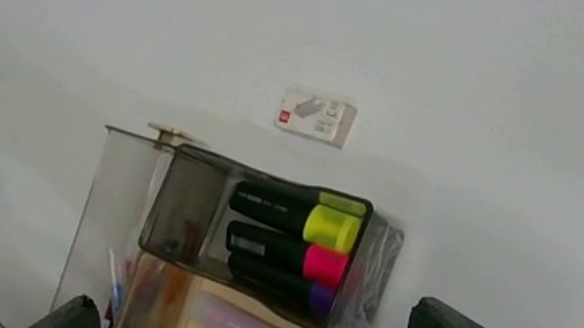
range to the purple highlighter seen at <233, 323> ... 452 mm
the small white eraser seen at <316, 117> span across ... 32 mm
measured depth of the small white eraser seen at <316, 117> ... 448 mm
